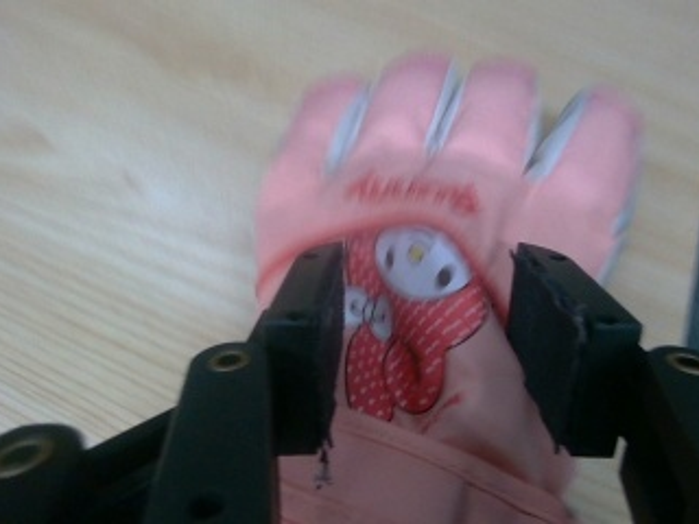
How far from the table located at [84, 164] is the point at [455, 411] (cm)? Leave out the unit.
14.8
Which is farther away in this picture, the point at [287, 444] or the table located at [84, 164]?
table located at [84, 164]
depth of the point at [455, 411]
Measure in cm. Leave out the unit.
9.3
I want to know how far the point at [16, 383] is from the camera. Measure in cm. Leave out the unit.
13.8
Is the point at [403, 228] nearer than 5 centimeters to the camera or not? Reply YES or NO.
NO.
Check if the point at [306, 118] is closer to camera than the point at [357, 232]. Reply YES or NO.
NO.
